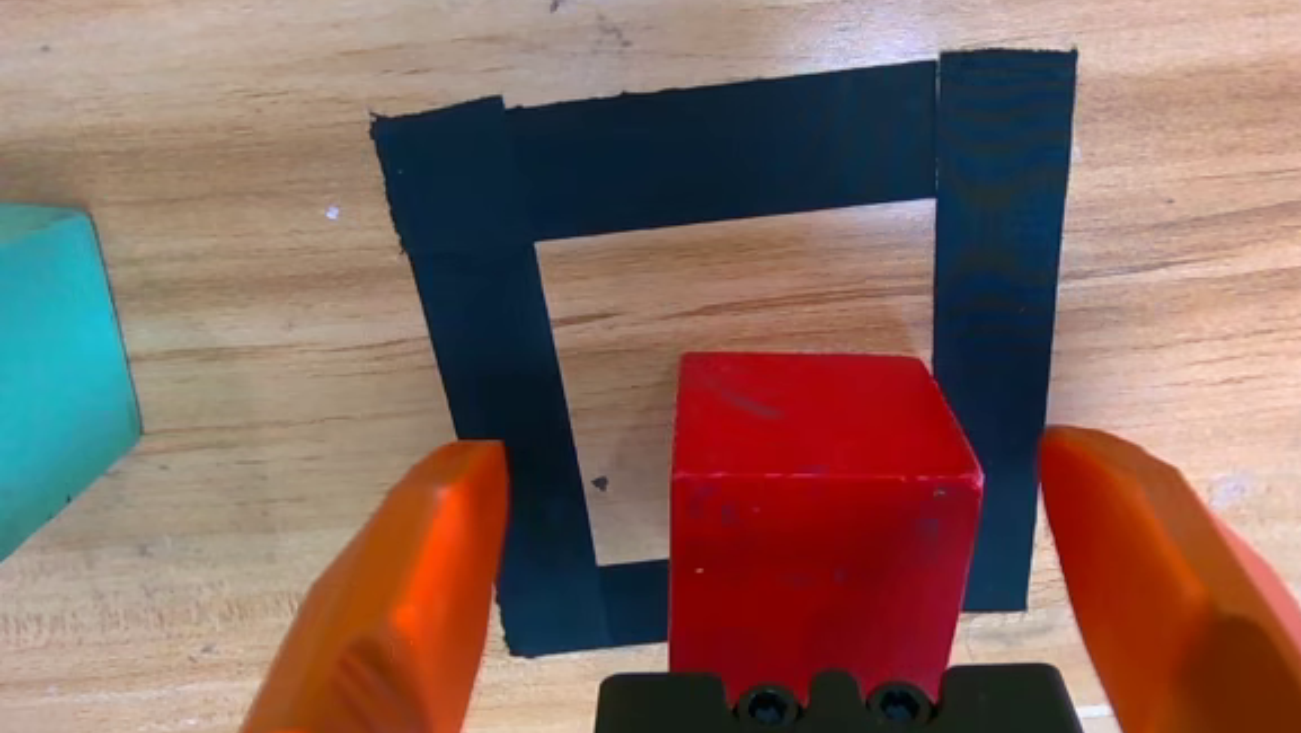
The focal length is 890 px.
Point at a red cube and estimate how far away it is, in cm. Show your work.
Location: (817, 504)
Edges: (670, 526), (974, 531)
Span in pixels = √((974 − 670)² + (531 − 526)²) = 304 px
Real span ≈ 3.8 cm
Depth = focal length × real span / span in pixels = 890 × 3.8 / 304 = 11.1 cm
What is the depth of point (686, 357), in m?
0.144
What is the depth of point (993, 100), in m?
0.129
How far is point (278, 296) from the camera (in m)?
0.141
